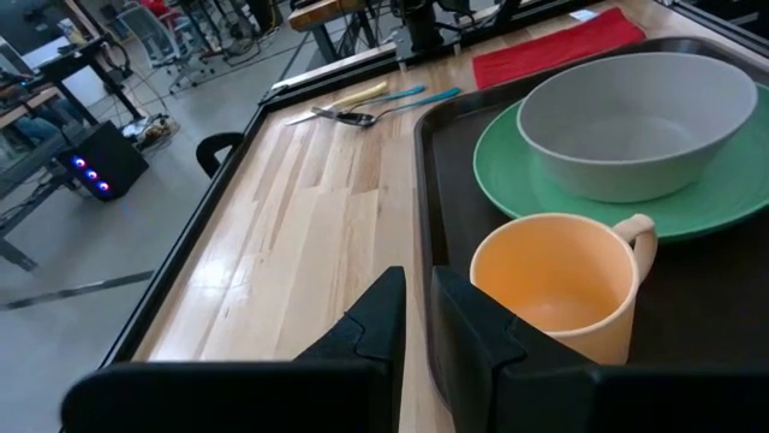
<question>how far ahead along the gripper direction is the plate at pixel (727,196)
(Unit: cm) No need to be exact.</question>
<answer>19</answer>
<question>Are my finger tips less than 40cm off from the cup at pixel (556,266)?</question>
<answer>Yes</answer>
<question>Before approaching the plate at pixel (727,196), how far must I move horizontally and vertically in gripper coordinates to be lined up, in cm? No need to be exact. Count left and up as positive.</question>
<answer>[-25, -3]</answer>
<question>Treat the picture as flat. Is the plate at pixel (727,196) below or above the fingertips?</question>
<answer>Above</answer>
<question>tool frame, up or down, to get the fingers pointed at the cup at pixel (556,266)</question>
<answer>down</answer>
